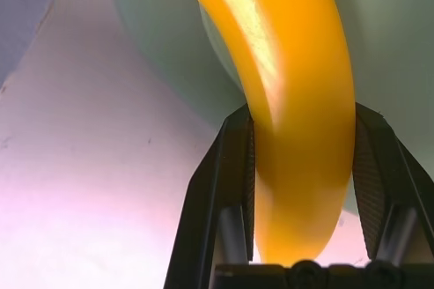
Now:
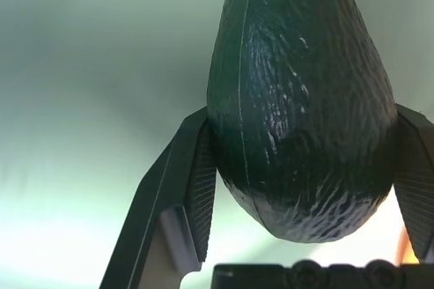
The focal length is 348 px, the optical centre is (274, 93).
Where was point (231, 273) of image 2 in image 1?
on the gripper
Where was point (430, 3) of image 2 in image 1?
out of view
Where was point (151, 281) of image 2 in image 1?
on the gripper
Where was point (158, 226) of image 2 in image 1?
on the gripper
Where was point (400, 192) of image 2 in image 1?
on the gripper
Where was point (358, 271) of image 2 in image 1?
on the gripper
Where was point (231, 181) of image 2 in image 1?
on the gripper
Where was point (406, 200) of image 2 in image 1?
on the gripper
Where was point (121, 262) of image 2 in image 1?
on the gripper
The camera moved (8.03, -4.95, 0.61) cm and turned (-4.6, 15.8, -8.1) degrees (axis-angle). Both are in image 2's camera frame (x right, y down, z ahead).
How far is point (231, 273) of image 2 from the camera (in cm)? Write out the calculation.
In image 1: it moves with the camera, so can't triangulate
Estimated depth ≈ 6.1 cm
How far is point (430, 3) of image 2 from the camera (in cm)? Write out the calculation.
In image 1: out of view, so can't triangulate
Estimated depth ≈ 13.5 cm
